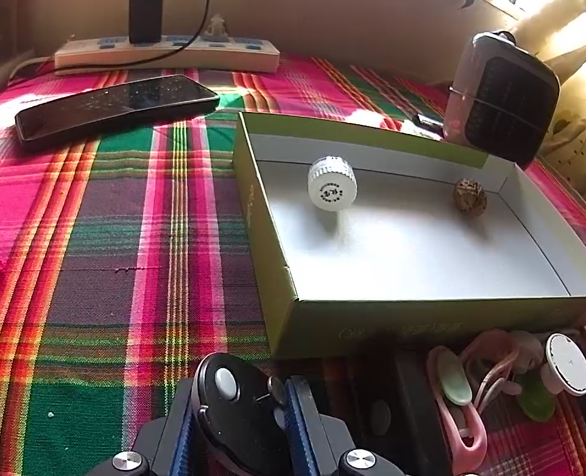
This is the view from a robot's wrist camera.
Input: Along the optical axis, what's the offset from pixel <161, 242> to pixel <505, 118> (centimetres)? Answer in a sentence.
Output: It's 14.9cm deeper.
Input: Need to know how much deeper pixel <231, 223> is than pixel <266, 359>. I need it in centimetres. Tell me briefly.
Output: 5.3cm farther.
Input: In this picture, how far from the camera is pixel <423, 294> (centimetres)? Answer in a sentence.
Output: It's roughly 18.5cm from the lens.
